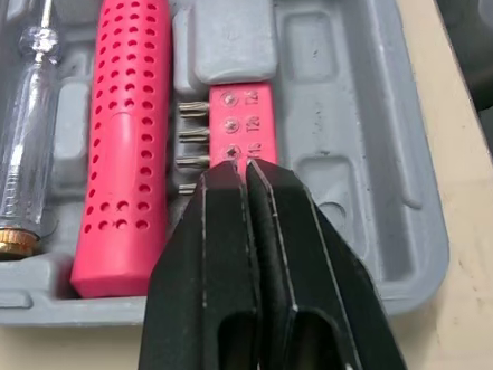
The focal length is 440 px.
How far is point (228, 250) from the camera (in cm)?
6.6
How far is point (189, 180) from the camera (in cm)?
12.0
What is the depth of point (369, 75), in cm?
11.7
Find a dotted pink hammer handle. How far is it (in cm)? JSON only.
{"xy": [121, 242], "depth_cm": 10.0}
